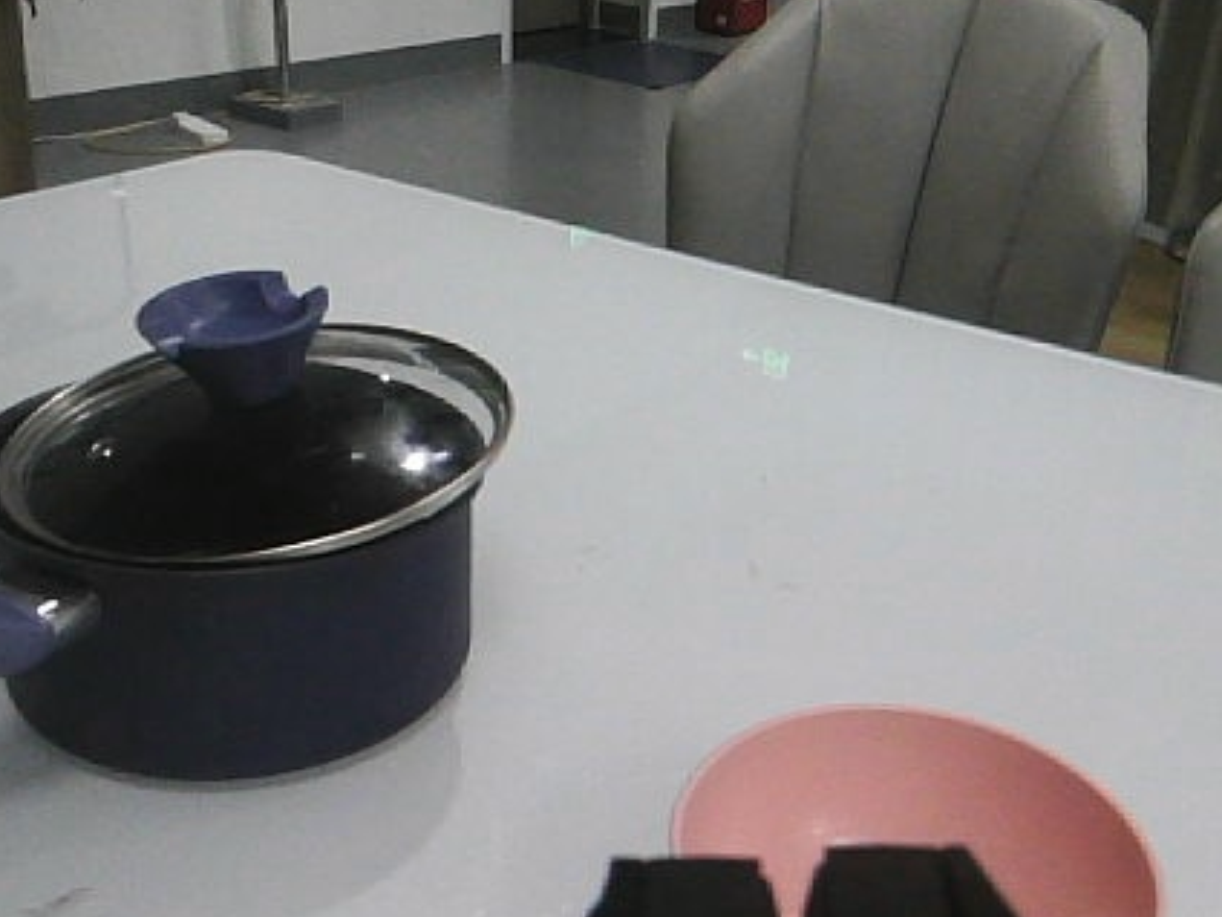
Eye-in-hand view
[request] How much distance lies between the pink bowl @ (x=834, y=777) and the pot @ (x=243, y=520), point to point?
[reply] 0.203 metres
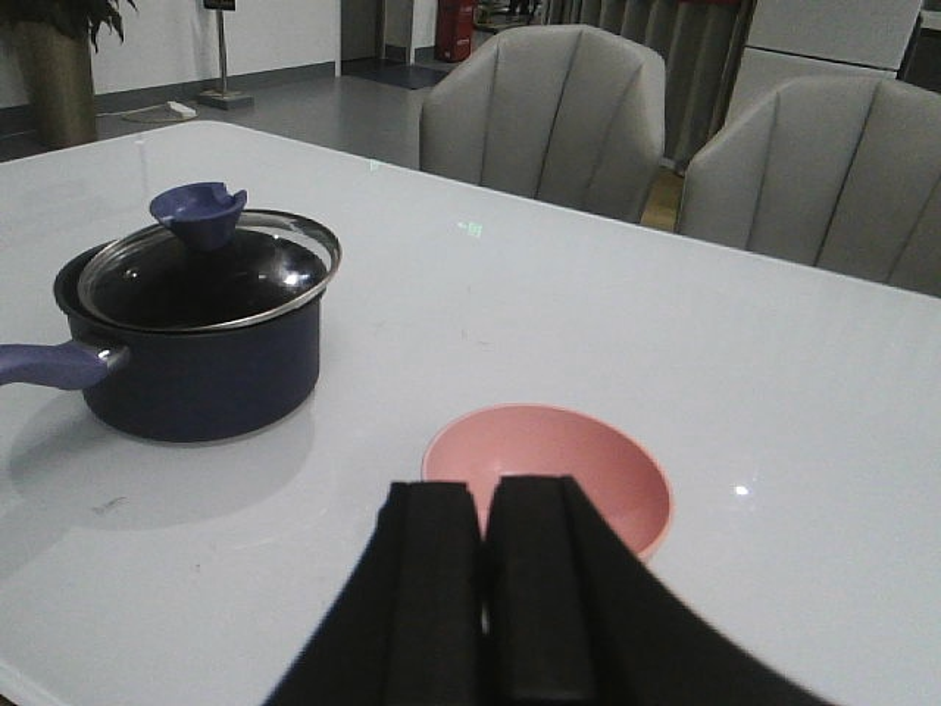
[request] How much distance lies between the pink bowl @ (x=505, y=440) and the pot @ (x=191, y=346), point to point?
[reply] 0.196 metres
